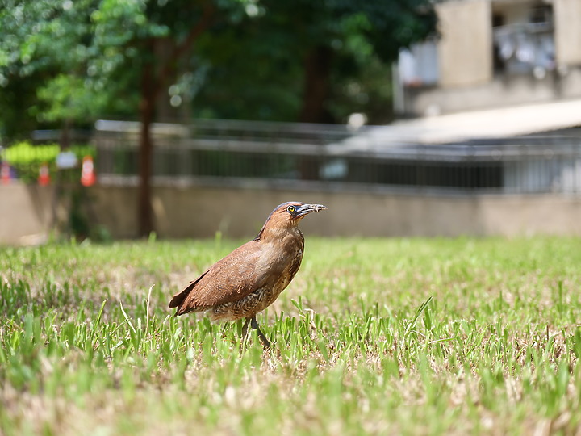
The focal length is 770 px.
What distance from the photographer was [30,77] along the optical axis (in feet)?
47.5

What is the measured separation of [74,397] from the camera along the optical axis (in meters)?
2.70

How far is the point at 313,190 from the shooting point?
17859 millimetres

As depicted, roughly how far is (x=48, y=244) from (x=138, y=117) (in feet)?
39.3

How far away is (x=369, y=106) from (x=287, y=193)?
15188mm

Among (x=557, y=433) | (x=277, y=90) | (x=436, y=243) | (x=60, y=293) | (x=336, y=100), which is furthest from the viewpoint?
(x=336, y=100)

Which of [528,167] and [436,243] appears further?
[528,167]

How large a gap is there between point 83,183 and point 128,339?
508 inches

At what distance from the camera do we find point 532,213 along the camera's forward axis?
58.1ft

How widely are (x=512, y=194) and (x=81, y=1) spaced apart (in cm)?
1065

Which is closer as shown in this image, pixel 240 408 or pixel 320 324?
pixel 240 408

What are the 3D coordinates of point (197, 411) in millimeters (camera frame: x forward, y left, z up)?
(2682, 326, -675)

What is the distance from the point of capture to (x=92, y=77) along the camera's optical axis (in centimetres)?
1395

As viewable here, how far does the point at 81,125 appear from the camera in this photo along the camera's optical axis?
1930 cm

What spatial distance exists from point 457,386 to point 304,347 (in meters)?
1.23

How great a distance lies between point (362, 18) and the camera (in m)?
14.7

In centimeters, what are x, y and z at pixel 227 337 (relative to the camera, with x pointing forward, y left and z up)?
(471, 39, -73)

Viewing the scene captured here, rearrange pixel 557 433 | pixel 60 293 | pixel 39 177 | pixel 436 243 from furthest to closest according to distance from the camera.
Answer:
pixel 39 177 > pixel 436 243 > pixel 60 293 > pixel 557 433

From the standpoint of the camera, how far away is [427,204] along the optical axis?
17953 millimetres

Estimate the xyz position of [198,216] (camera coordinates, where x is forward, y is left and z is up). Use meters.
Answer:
(17.84, 2.15, 0.03)

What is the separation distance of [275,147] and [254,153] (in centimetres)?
51

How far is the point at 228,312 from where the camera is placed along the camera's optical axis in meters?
4.71

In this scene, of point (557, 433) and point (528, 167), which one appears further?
point (528, 167)
